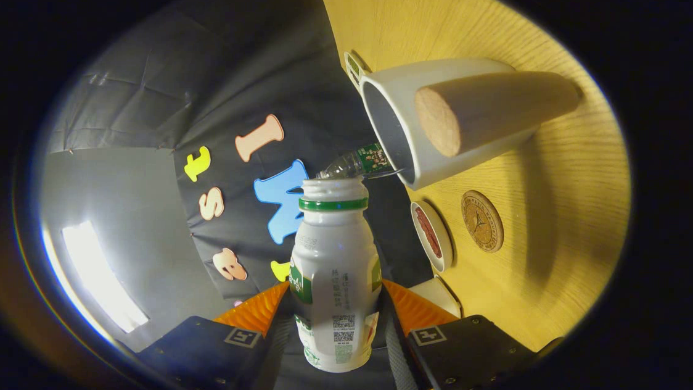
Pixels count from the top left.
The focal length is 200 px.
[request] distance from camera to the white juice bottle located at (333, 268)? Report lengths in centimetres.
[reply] 9.3
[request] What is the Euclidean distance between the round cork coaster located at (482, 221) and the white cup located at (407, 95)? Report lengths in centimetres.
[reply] 20.0
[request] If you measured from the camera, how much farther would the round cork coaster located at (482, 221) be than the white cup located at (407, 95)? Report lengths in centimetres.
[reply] 12.3
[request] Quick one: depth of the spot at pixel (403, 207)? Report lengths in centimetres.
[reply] 67.5
